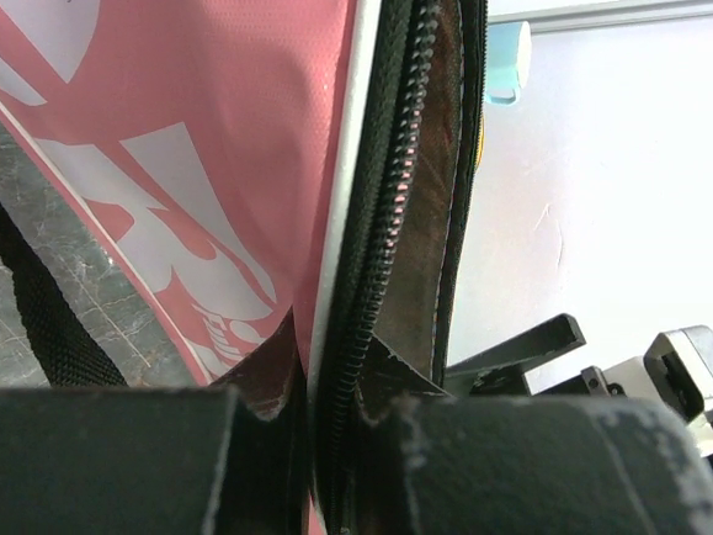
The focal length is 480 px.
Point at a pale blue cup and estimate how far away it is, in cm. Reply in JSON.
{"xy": [509, 57], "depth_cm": 59.4}
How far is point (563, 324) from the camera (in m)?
0.294
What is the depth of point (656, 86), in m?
0.700
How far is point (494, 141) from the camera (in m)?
0.809
